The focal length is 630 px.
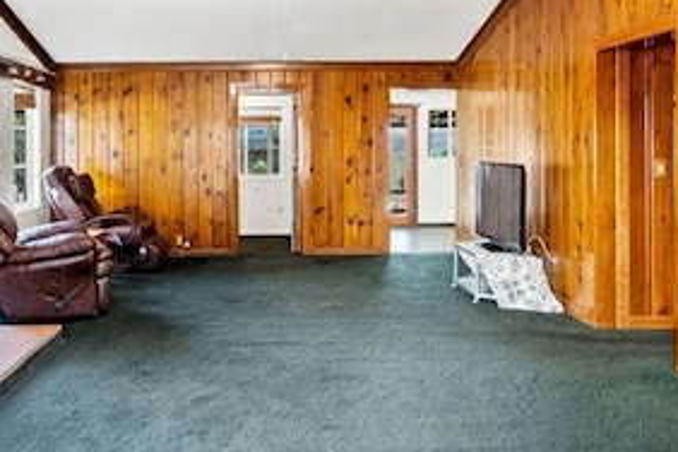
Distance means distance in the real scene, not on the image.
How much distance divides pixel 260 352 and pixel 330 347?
1.53ft

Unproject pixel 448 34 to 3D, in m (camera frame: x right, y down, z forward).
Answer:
(1.24, -2.20, 7.14)

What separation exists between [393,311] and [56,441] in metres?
2.92

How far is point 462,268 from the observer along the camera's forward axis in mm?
7006

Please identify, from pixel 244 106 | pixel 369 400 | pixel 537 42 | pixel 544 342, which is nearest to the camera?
pixel 369 400

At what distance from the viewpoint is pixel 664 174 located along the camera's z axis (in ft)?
15.7

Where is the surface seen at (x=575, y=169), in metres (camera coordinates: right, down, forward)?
(1.84, -0.46, 5.04)

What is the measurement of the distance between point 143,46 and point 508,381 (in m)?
5.49

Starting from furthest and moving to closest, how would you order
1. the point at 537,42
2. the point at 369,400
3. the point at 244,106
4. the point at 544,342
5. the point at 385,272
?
the point at 244,106 > the point at 385,272 > the point at 537,42 > the point at 544,342 > the point at 369,400

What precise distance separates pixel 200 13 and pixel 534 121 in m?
3.49

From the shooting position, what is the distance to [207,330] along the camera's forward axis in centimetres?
470

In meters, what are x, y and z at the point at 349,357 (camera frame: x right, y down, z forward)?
(0.06, 0.82, 4.17)

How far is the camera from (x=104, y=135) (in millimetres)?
7801

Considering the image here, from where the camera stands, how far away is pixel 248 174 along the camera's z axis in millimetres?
9833

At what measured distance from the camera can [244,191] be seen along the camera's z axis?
980 cm

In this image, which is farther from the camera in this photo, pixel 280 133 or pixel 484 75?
pixel 280 133

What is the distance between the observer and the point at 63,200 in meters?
6.43

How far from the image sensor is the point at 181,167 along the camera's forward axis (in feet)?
26.0

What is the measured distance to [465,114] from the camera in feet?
25.8

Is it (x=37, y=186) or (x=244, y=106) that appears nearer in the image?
(x=37, y=186)

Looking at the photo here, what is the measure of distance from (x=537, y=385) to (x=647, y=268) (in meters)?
1.74

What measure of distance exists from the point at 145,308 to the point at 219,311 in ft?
2.09

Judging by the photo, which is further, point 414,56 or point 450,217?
point 450,217
